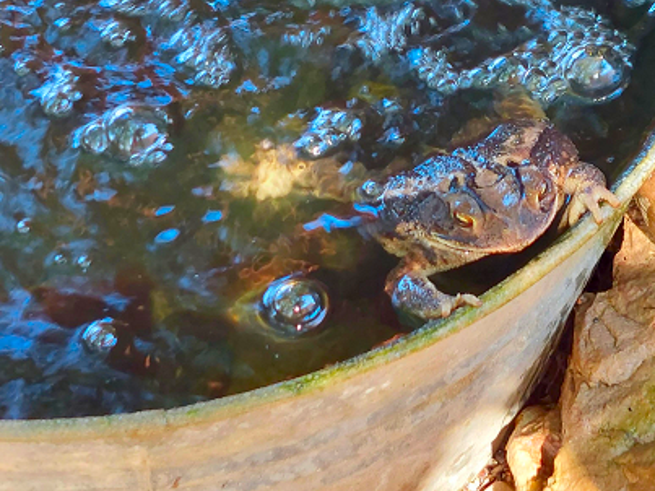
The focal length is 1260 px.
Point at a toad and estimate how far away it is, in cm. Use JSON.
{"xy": [478, 208], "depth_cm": 45.7}
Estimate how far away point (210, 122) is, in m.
0.503
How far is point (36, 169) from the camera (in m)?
0.489
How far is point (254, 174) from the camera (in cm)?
49.0
